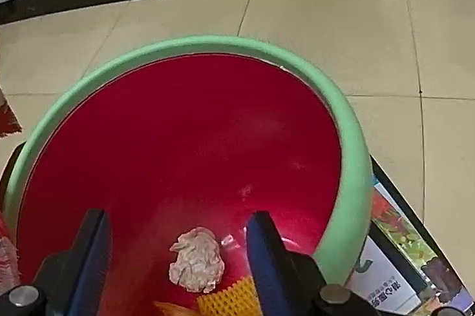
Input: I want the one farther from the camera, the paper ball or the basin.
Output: The paper ball.
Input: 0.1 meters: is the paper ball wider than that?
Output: Nope.
